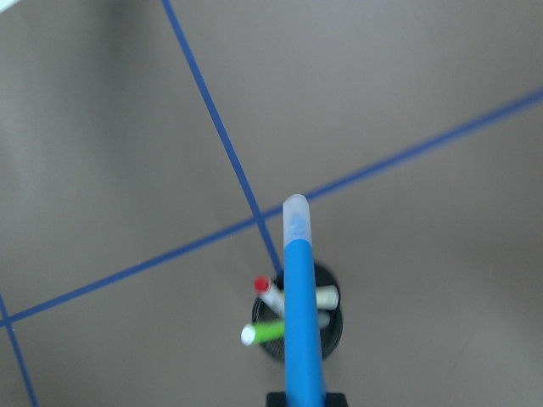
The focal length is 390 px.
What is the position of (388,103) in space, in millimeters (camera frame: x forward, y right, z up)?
(496, 147, 126)

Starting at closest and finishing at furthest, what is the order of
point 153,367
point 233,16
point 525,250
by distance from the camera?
point 525,250 < point 153,367 < point 233,16

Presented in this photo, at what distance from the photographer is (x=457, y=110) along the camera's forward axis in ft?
1.582

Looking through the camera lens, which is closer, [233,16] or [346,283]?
[346,283]

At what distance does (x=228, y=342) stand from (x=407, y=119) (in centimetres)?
35.5

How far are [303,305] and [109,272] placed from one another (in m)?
0.423

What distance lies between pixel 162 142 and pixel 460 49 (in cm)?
40.4

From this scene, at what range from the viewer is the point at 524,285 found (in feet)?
1.446

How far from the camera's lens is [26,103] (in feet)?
1.889

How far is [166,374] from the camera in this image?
488 millimetres

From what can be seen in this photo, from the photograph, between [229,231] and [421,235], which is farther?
[229,231]

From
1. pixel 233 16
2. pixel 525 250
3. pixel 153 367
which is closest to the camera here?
pixel 525 250

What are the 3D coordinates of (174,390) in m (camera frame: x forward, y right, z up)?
(0.484, -0.121, -0.233)

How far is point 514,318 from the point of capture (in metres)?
0.438

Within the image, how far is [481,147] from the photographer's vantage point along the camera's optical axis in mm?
471

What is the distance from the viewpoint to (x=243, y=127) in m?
0.520

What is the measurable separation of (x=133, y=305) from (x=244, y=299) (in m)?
0.148

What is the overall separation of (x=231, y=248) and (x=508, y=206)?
1.101 feet

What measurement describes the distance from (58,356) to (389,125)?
522mm

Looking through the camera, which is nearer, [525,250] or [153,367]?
[525,250]

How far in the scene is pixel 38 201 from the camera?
55.1 centimetres

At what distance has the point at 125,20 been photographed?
569mm

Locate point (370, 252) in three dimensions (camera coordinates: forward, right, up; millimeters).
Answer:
(473, 119, -61)
